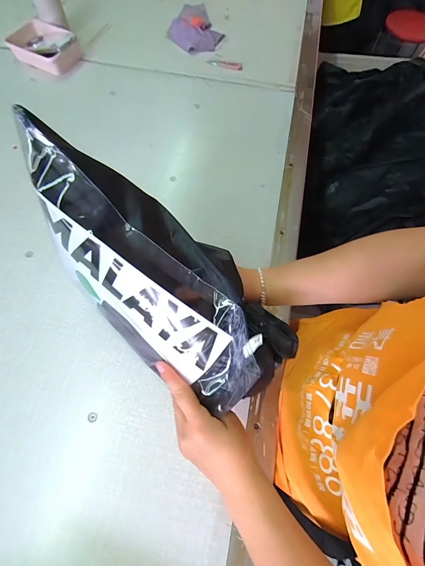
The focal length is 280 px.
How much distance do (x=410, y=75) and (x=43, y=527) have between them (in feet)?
4.79

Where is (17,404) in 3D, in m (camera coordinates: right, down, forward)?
(-0.306, 0.191, 0.443)

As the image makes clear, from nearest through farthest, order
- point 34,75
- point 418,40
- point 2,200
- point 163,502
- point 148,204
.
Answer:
point 148,204
point 163,502
point 2,200
point 34,75
point 418,40

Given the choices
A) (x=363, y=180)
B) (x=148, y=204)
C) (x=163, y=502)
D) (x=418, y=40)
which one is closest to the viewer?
(x=148, y=204)

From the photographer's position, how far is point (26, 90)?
2.466 ft

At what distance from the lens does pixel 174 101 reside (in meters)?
0.72

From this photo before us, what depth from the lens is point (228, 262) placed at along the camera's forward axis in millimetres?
307

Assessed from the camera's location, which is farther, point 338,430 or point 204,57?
point 204,57

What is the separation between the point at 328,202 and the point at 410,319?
0.78m

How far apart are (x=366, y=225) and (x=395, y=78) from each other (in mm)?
538

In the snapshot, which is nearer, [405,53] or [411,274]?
[411,274]

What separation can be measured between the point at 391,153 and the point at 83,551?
1.19m

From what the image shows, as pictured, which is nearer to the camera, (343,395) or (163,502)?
(343,395)

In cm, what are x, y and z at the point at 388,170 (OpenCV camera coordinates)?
(56.3, -35.9, 90.3)

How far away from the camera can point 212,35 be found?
0.80m

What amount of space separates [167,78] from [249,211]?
457 mm

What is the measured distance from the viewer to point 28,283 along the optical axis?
0.52 metres

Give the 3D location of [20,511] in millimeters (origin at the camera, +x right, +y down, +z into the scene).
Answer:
(-266, 315, 390)

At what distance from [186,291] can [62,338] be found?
1.068 feet

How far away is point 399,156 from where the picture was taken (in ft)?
2.94

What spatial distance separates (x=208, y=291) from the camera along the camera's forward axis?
0.915ft

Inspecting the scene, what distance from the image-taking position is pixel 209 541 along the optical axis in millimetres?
378

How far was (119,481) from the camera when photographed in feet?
1.32
